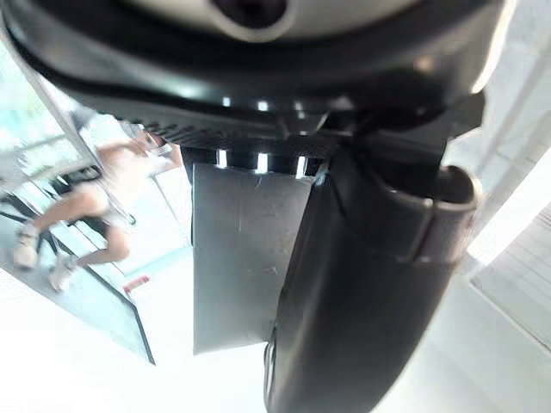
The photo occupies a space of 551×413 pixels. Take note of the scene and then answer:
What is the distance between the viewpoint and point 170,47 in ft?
0.150

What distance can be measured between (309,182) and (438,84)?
0.194ft

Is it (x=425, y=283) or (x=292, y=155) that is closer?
(x=425, y=283)

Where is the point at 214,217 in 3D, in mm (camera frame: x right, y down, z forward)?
(-27, 0, 97)

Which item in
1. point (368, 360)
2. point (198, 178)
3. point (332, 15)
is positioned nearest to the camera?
point (332, 15)

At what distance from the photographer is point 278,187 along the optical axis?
0.100 metres

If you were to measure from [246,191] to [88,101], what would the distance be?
0.054 metres

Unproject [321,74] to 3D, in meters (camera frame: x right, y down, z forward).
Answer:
(0.006, -0.025, 0.046)

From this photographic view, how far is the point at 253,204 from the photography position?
0.323 ft

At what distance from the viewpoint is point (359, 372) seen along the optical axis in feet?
0.212

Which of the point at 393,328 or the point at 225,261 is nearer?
the point at 393,328

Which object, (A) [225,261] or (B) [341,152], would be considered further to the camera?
(A) [225,261]

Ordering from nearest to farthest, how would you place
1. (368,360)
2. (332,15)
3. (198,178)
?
(332,15) < (368,360) < (198,178)

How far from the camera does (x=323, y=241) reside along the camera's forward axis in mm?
59

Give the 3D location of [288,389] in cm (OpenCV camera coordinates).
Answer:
(0.0, 4.7, 7.0)

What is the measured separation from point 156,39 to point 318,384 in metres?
0.083

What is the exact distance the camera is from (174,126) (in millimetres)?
65

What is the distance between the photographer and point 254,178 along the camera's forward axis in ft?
0.326

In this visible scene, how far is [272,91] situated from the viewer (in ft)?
0.160

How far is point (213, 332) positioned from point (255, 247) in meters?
0.039

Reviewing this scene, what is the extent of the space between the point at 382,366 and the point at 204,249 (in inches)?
2.72

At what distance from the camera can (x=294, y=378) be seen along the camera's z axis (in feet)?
0.221

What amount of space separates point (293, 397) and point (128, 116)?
0.082m
